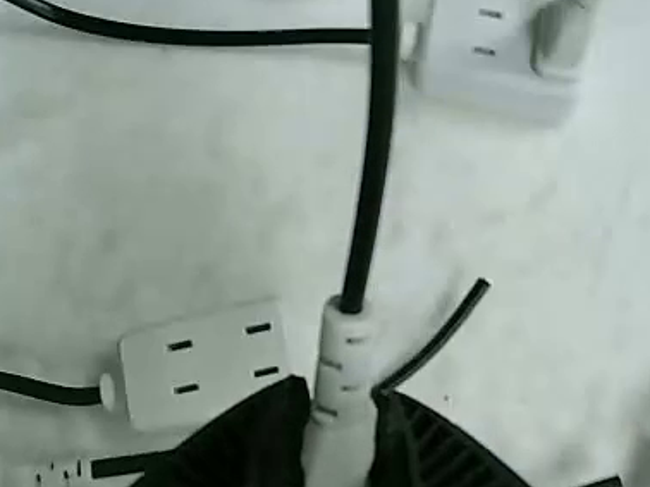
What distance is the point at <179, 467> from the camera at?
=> 4.4 in
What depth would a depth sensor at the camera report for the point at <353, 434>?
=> 4.9 in
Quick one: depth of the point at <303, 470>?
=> 5.0 in
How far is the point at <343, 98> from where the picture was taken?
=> 9.8 in
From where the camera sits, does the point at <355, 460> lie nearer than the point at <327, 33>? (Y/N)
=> Y
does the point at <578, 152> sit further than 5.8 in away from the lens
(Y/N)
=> Y
